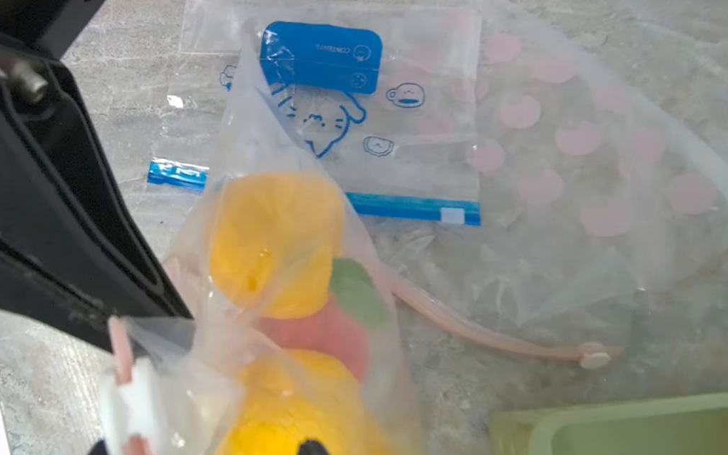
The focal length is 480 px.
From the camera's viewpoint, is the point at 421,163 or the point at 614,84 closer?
the point at 421,163

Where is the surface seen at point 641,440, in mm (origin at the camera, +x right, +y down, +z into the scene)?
(156, 118, 365)

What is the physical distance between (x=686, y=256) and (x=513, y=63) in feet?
0.529

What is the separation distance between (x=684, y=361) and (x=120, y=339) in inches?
14.91

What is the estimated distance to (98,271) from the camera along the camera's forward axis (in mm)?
86

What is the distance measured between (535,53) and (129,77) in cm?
31.6

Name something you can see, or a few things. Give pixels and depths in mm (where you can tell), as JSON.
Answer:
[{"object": "slider", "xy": [128, 412]}, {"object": "blue zipper", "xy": [329, 98], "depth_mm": 379}, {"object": "clear zip-top bag", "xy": [299, 286]}]

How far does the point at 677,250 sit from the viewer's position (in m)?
0.395

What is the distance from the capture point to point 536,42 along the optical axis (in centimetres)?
41.2

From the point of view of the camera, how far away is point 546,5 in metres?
0.425

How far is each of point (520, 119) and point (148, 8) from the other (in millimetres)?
307

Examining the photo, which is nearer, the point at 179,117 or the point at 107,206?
the point at 107,206

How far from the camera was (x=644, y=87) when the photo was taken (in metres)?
0.420

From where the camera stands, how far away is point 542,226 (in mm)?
384

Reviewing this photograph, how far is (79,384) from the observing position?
30.6 cm

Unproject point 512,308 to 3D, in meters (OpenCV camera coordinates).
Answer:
(0.090, 0.049, 0.368)

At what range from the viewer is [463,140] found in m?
0.387

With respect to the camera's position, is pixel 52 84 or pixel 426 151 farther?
pixel 426 151
